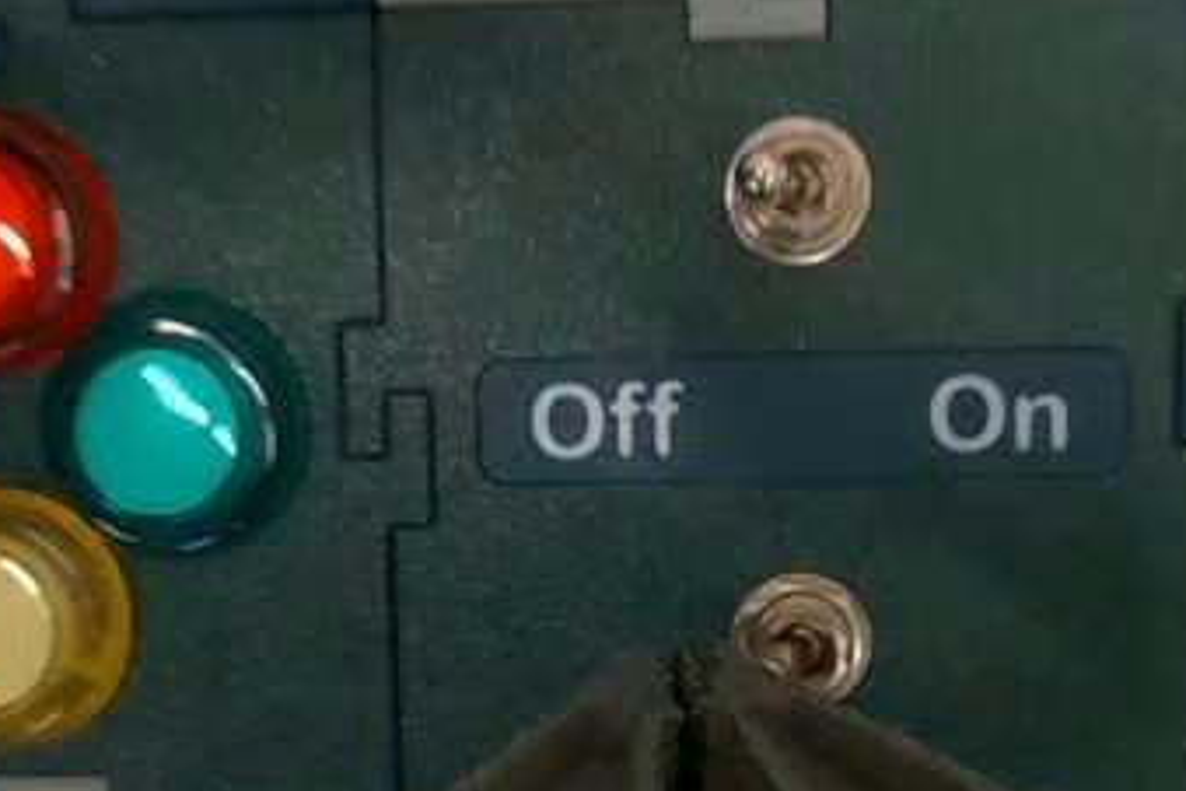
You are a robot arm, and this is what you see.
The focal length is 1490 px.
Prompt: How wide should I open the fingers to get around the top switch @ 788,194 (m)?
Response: Somewhere near 0.017 m.

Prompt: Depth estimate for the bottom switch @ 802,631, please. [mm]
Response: About 177 mm from the camera.

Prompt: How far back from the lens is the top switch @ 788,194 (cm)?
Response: Depth: 17.4 cm.

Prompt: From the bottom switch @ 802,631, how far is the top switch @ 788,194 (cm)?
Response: Estimated: 5.2 cm.

